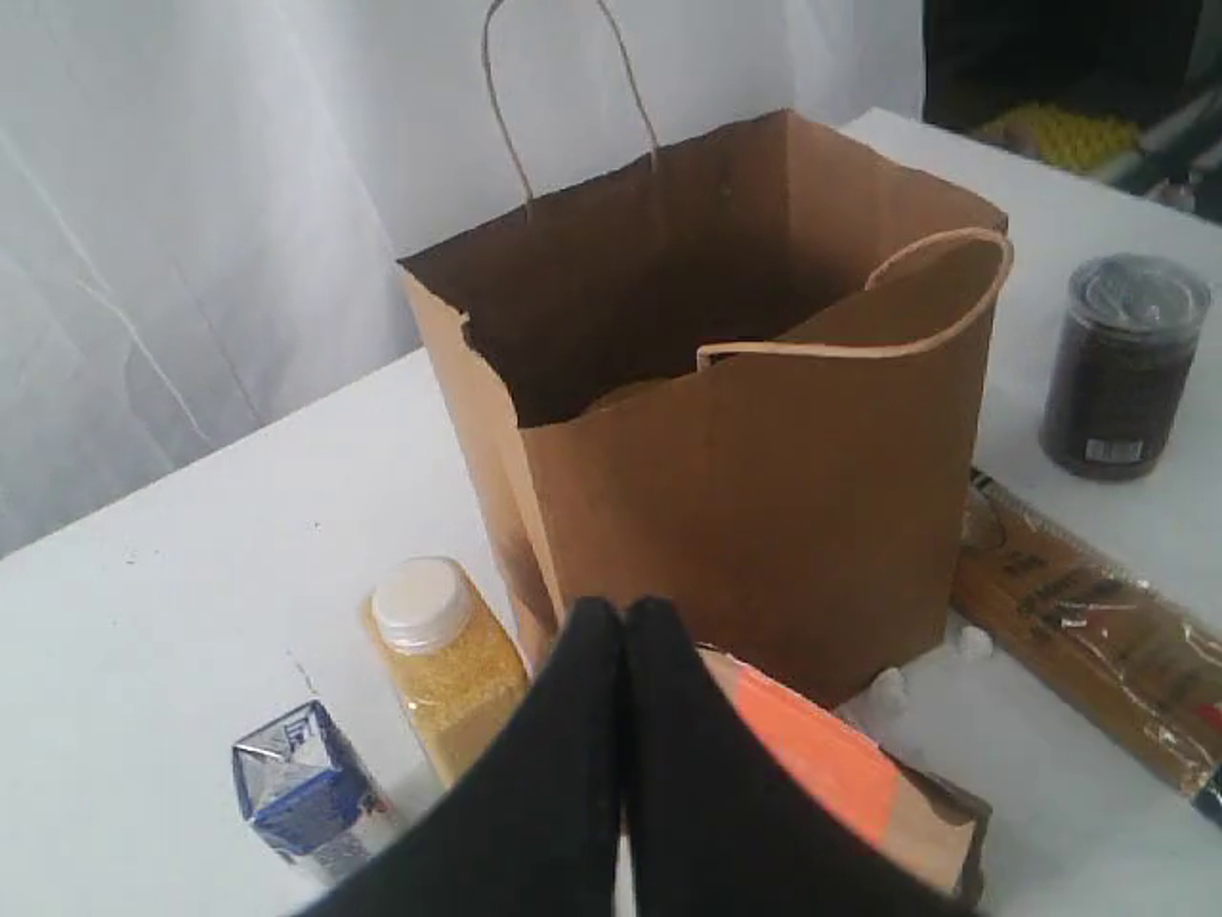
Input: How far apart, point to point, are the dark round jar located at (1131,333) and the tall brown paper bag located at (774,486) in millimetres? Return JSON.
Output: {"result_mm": 291}
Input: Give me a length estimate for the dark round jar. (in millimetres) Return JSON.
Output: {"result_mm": 139}
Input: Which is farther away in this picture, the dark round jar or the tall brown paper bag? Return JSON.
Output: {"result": "dark round jar"}
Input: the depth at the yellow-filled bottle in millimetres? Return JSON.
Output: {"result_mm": 415}
